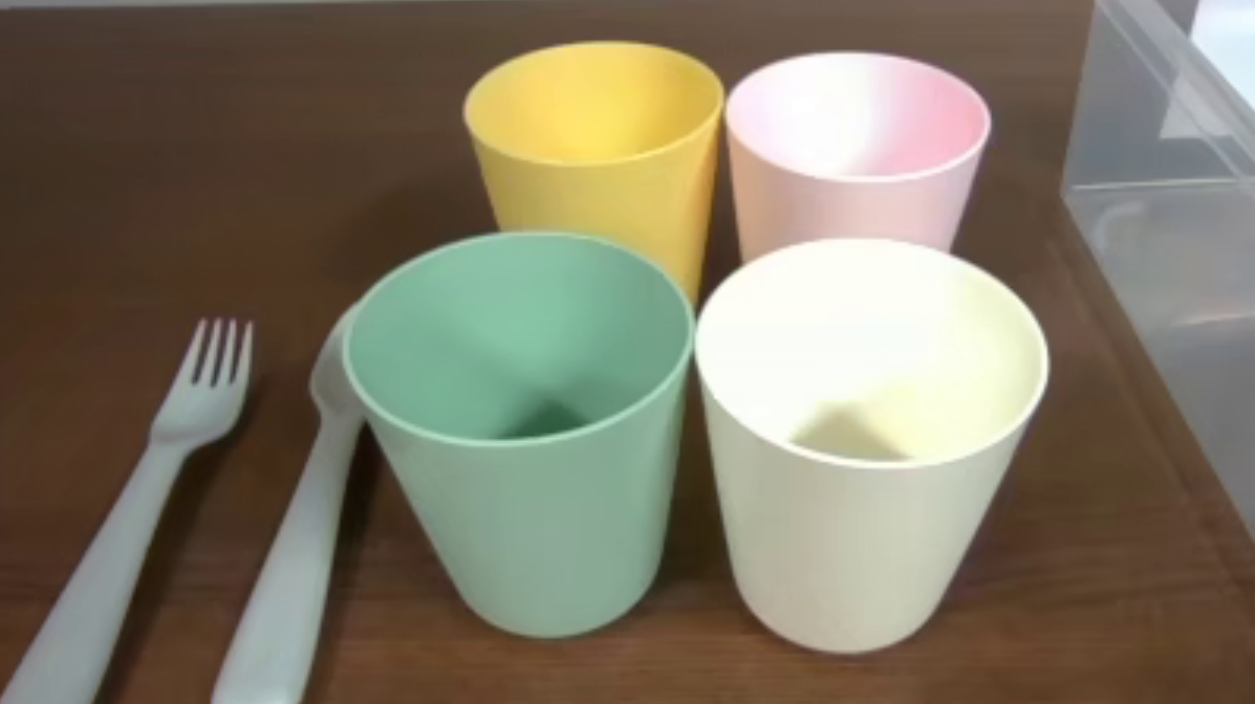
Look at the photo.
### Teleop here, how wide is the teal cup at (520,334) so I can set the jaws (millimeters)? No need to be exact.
68 millimetres

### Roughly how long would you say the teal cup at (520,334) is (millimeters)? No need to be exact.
99 millimetres

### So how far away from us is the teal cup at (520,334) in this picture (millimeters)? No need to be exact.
270 millimetres

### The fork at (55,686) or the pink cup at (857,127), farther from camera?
the pink cup

